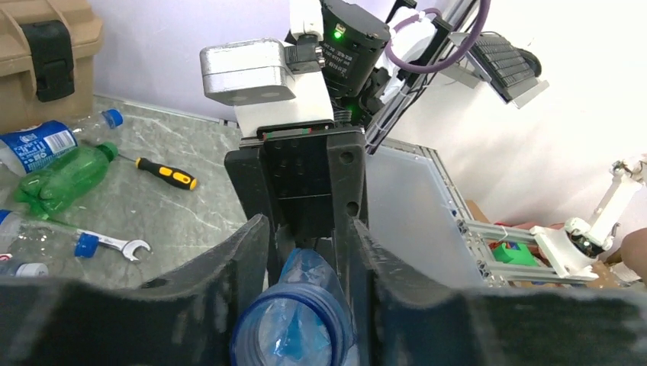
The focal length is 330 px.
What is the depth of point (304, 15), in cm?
17.6
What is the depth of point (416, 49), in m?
0.451
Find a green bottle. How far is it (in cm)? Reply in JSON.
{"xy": [50, 187], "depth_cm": 41.9}
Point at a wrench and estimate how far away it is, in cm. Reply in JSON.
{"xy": [127, 247], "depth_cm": 46.6}
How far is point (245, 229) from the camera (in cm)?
11.8
